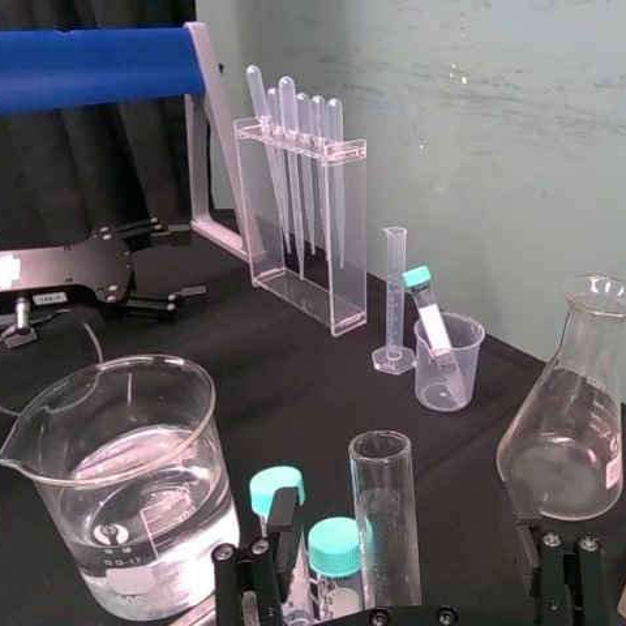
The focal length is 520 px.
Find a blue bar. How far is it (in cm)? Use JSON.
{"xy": [22, 71], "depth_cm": 49.3}
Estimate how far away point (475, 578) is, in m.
0.310
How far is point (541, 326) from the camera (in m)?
0.824
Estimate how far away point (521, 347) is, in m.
0.874
